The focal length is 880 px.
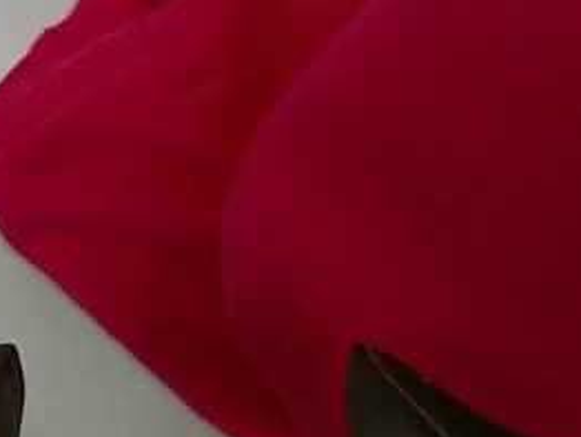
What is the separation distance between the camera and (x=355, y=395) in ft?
0.463

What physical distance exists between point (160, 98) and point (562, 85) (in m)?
0.082

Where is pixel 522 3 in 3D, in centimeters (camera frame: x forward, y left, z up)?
(17.0, -4.3, 4.0)

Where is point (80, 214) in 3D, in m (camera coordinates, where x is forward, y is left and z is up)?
(0.200, 0.049, 0.001)

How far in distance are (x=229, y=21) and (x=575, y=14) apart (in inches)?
2.72

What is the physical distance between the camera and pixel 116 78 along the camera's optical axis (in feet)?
0.636

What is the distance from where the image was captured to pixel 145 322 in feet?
0.671

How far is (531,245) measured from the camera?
0.590 feet

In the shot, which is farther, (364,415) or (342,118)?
(342,118)

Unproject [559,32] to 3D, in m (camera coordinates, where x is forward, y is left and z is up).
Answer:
(0.170, -0.049, 0.035)

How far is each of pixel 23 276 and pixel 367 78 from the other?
0.107 meters

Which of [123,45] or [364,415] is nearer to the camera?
[364,415]

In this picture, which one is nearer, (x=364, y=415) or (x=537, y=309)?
(x=364, y=415)

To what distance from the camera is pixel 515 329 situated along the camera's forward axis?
183 mm

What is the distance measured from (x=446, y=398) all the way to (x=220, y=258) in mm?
89

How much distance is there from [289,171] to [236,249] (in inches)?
0.83

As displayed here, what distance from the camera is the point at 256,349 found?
19.8 cm

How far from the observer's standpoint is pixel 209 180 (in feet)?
0.638

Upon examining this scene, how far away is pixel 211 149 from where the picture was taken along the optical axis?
7.60 inches

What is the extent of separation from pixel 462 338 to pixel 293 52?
7.0 centimetres

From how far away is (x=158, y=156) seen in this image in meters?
0.195
